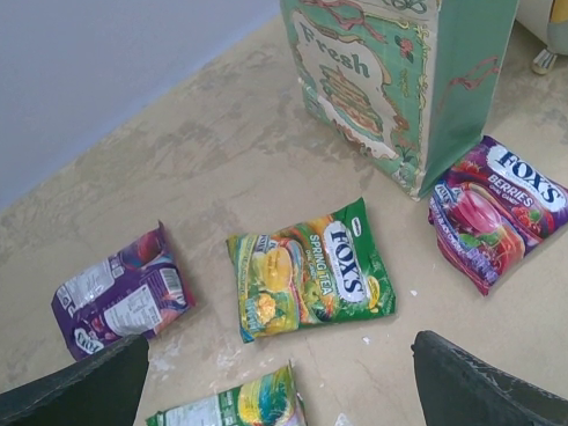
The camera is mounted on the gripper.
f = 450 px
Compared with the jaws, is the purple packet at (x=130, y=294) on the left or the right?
Left
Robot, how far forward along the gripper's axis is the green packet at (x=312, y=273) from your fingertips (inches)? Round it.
9 inches
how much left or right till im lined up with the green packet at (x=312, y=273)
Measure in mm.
Right 19 millimeters
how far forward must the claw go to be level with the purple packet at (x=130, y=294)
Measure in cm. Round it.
23 centimeters
